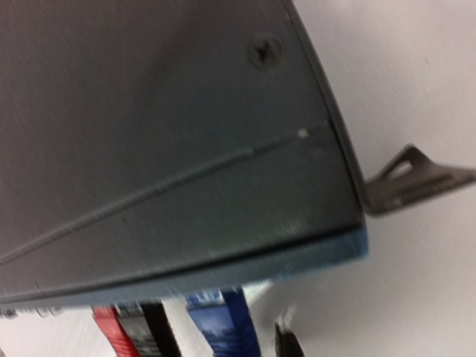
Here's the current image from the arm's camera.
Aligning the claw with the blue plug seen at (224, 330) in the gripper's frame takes 0.8 centimeters left and 2.8 centimeters up.
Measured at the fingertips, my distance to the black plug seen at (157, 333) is 3.5 centimeters.
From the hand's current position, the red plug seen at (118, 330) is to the left.
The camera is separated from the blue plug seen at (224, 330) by 6.8 centimeters.
